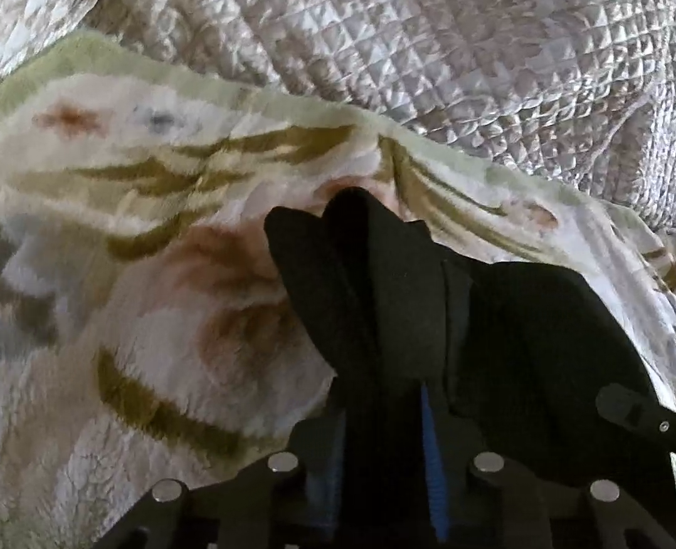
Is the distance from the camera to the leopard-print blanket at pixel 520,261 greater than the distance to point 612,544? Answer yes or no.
not in view
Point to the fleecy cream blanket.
95,294
